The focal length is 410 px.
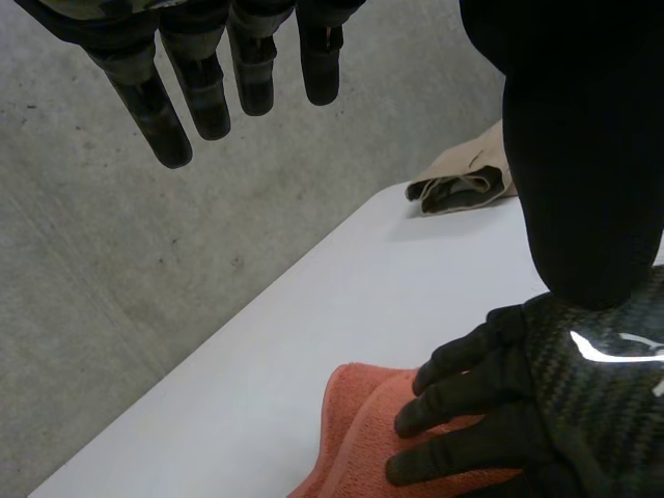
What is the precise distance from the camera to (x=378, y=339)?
43.8cm

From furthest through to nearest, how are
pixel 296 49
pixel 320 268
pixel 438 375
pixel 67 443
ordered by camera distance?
pixel 296 49 > pixel 320 268 > pixel 67 443 > pixel 438 375

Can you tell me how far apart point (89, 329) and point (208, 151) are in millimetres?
348

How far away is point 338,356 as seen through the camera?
446mm

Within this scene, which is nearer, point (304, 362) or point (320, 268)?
point (304, 362)

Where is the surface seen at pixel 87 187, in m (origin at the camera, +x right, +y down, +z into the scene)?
(-0.360, -0.096, 0.593)

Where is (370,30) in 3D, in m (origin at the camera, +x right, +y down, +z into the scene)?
(0.098, -0.574, 1.047)

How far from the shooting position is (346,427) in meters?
0.275

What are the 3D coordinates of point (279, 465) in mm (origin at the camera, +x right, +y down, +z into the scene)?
(-45, 180, 343)

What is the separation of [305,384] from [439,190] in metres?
0.399

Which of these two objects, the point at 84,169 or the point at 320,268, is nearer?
the point at 84,169

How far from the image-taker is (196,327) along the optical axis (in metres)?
0.686

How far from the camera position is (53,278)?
1.828ft

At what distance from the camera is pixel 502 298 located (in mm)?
398

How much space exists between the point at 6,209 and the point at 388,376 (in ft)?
1.787

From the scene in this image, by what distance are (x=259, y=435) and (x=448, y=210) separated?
0.441 m

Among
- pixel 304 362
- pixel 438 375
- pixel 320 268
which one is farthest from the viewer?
pixel 320 268

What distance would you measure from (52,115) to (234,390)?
1.518 ft

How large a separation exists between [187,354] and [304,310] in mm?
230

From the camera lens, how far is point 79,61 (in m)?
0.599

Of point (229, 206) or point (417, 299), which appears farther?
point (229, 206)

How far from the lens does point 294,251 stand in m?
0.834

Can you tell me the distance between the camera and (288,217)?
0.833m
